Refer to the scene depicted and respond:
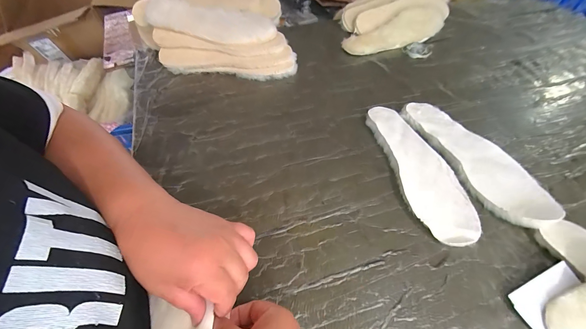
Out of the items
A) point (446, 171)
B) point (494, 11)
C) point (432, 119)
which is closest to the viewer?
point (446, 171)

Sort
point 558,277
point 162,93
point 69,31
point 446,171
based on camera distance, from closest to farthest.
point 558,277, point 446,171, point 162,93, point 69,31

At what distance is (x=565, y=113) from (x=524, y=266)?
363 millimetres

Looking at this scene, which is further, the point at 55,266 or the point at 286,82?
the point at 286,82

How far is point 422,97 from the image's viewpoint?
55.0 cm

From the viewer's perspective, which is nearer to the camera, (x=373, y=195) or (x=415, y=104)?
(x=373, y=195)

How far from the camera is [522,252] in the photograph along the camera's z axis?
343mm

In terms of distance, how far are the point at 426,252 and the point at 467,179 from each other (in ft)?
0.464

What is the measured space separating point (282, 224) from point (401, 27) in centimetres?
58.4

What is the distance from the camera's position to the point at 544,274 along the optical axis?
1.011ft

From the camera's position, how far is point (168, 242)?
8.36 inches

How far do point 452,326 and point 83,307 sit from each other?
34.4 centimetres

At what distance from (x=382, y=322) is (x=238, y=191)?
0.808 ft

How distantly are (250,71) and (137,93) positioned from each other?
23.3cm

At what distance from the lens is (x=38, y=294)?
0.160m

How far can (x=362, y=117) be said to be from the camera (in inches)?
19.50

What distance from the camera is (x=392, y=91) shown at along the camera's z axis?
0.550m

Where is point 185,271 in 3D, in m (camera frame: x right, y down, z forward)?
(-0.084, 0.084, 0.206)

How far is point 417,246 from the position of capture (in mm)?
348

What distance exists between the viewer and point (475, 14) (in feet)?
2.576

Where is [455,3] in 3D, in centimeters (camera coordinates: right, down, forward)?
(50.7, -50.4, 81.9)

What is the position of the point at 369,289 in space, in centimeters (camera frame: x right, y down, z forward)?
(9.1, 14.8, 31.2)
